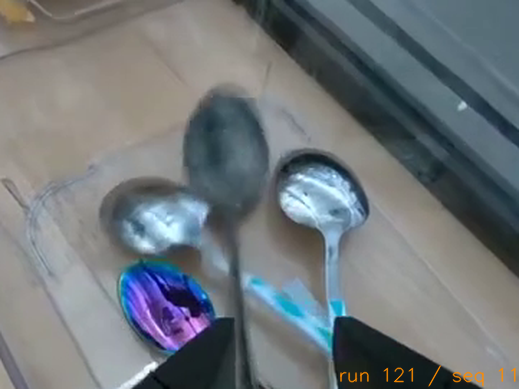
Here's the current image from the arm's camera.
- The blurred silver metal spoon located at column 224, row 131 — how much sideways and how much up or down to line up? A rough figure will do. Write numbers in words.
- Two centimetres to the left, then three centimetres up.
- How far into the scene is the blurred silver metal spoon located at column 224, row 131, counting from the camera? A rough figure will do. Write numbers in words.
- Twenty-two centimetres.
